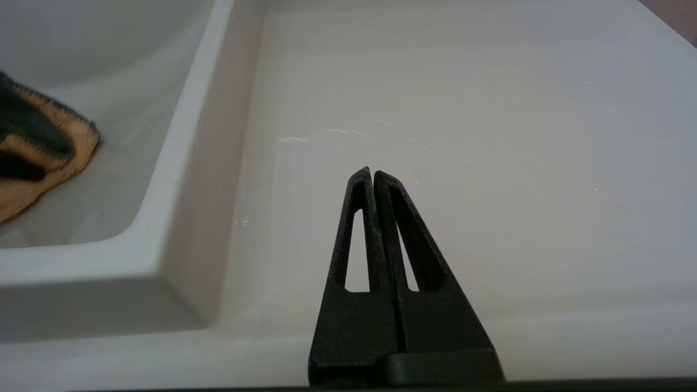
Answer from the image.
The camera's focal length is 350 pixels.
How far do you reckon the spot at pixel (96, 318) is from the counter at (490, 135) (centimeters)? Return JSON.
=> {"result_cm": 25.9}
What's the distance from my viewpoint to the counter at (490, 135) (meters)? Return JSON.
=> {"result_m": 0.252}
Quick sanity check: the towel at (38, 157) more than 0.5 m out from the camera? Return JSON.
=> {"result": false}
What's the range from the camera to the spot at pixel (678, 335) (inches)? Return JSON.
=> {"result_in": 6.7}
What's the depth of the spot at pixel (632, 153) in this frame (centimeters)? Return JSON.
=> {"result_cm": 23.8}
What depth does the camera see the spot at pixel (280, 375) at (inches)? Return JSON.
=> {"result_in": 6.6}
